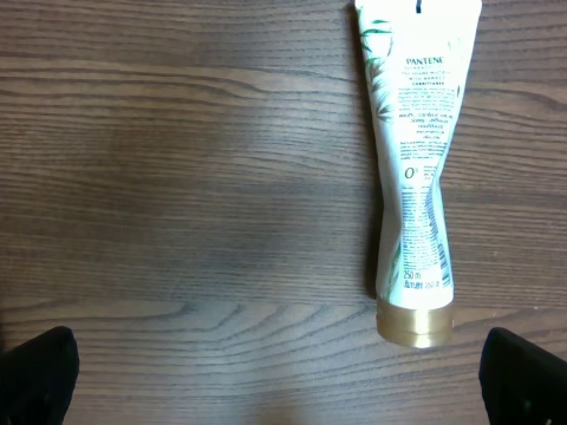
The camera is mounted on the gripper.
Query: Am I, at my fingertips, closer than 50 cm to the white Pantene tube? Return a boolean.
Result: true
